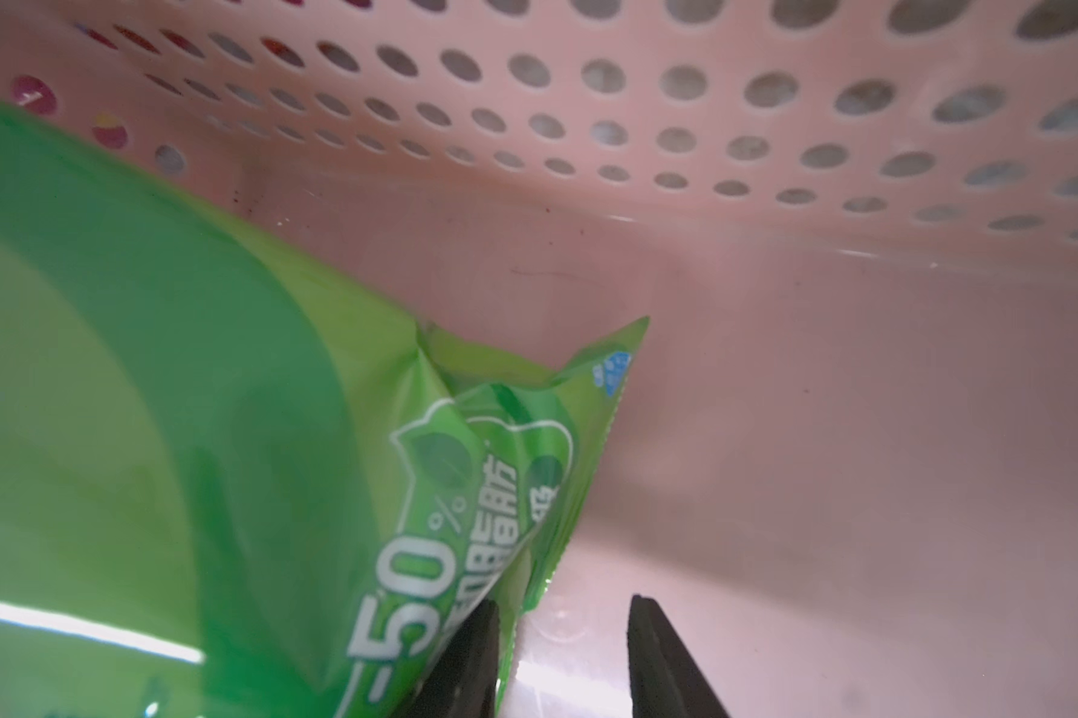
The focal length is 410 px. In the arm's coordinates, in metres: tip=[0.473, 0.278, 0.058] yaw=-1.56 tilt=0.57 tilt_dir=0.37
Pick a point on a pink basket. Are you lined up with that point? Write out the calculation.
Pink basket: at (691, 126)
Where the gripper would land: (591, 558)
Offset right in the picture ~ 0.028 m
Offset up in the picture ~ 0.099 m
Picture right, in the arm's axes = (cos(yaw), sin(yaw)) = (cos(-1.56), sin(-1.56)) = (0.011, -1.000)
Picture up, in the arm's axes = (-sin(yaw), cos(yaw)) = (1.000, 0.011)
Move = offset right * picture right + offset up * picture up = 0.028 * (0.011, -1.000) + 0.099 * (1.000, 0.011) = (0.099, -0.027) m
New position = tip + move = (0.473, 0.278) + (0.099, -0.027) = (0.572, 0.251) m
Distance to move = sqrt(0.099**2 + (-0.027)**2) = 0.103 m
Lined up (within 0.02 m)? 0.103 >= 0.02, so no
